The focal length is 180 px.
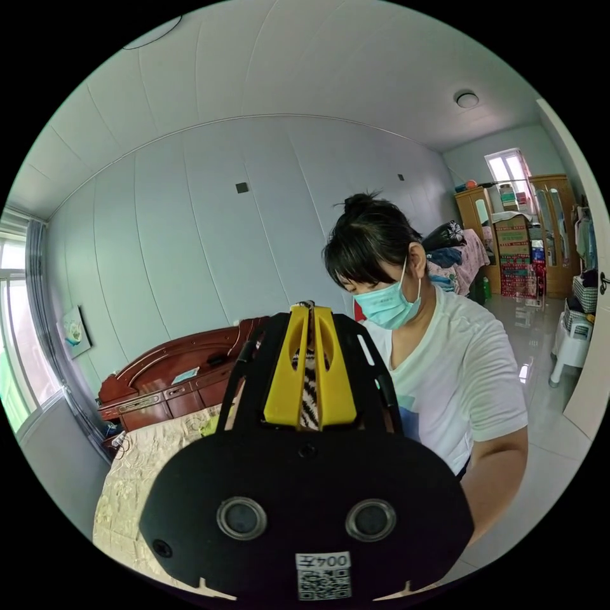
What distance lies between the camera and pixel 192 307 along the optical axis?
1.46 meters

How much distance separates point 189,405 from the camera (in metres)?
1.23

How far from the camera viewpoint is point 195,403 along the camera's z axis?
124.0 cm

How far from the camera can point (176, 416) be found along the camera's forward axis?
1.19 m

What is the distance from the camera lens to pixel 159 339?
4.485 ft

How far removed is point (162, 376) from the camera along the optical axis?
4.254 feet
